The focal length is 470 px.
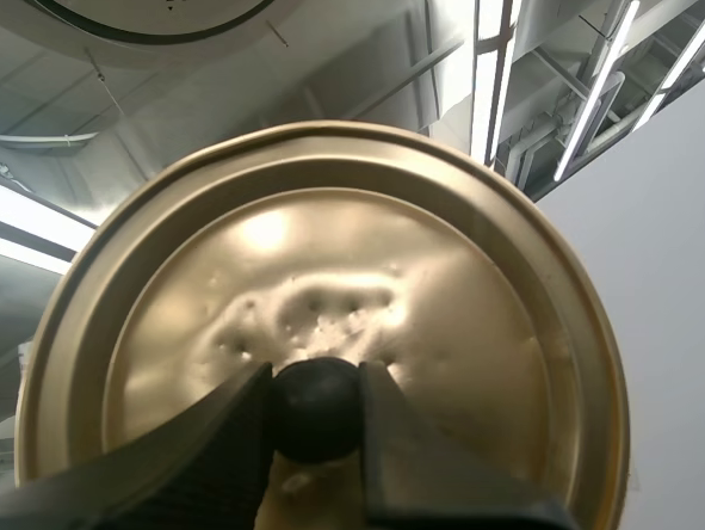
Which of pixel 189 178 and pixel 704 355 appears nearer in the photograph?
pixel 189 178

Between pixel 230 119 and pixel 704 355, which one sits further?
pixel 230 119

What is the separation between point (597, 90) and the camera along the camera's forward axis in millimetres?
2632

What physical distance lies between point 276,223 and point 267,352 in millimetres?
40

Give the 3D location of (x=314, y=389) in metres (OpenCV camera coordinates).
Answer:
(-0.010, 0.032, 0.118)

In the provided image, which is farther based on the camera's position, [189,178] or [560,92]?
[560,92]

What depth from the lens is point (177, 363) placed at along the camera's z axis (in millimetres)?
141

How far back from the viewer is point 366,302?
0.466 feet

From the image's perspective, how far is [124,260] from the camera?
14.0 cm

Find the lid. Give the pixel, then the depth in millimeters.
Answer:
(335,244), 146 millimeters

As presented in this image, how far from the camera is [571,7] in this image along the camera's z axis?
1.892m

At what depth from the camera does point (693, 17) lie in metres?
2.511

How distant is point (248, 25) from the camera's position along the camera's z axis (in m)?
0.495

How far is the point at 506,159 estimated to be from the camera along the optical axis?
335.4cm

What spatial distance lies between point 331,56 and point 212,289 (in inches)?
57.99

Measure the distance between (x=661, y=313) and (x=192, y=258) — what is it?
0.676 meters

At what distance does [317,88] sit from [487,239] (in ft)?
5.079

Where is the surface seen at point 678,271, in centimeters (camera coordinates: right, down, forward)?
(45.1, 0.9, 62.9)
